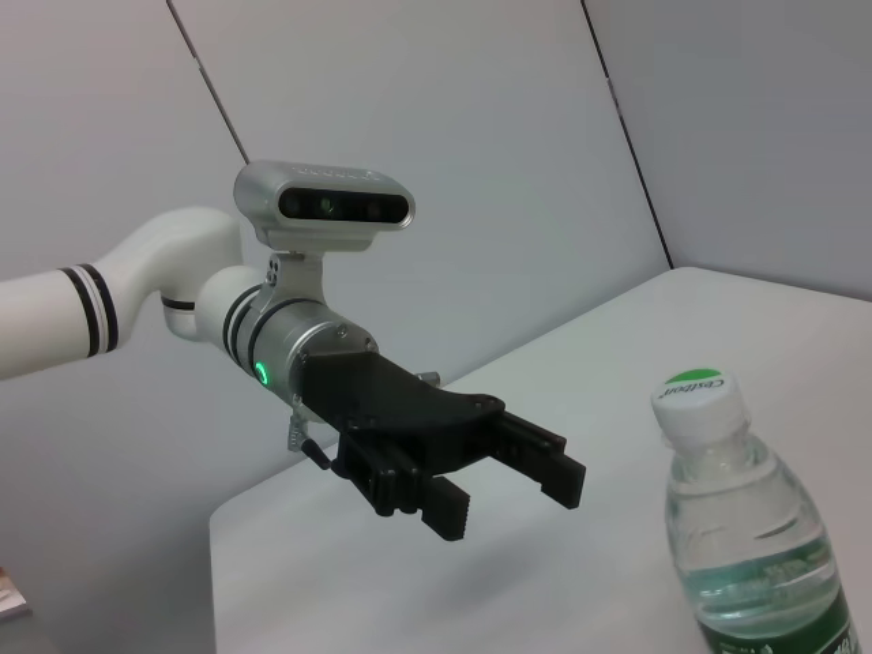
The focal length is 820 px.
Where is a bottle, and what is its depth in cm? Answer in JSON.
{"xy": [750, 541], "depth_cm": 31.5}
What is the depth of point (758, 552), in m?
0.32
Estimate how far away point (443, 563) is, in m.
0.60
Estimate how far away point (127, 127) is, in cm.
75.6
